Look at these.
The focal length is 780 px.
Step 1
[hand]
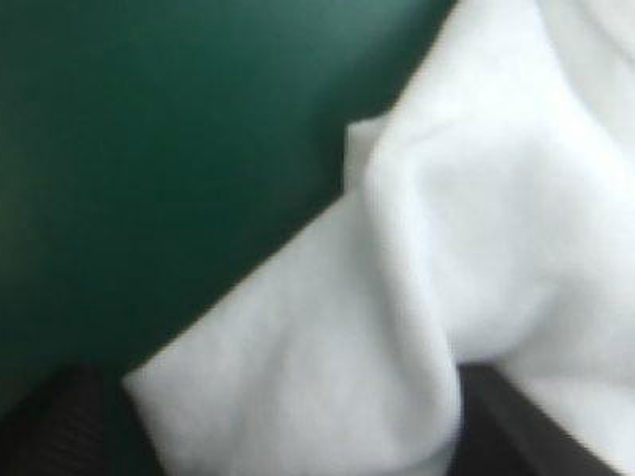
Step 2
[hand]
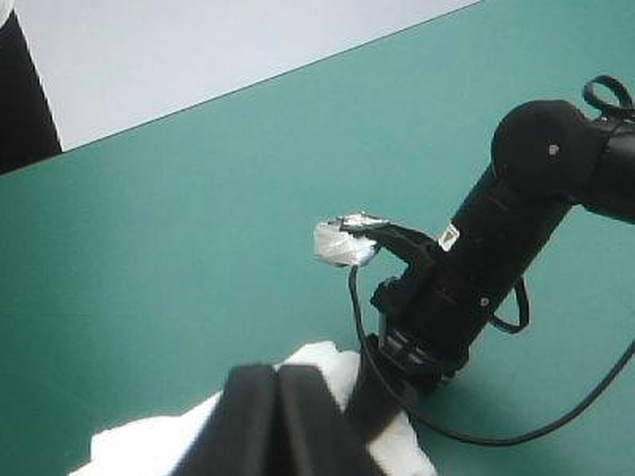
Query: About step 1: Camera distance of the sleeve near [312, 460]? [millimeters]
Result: 110 millimeters
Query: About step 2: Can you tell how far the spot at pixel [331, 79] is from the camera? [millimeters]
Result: 807 millimeters
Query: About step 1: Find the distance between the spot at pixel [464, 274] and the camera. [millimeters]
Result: 114 millimeters
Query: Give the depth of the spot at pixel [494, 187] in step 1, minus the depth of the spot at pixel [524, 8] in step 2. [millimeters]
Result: -768 millimeters
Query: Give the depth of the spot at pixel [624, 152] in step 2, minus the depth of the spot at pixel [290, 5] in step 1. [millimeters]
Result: 329 millimeters
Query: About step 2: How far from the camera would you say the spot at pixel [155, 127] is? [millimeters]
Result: 765 millimeters
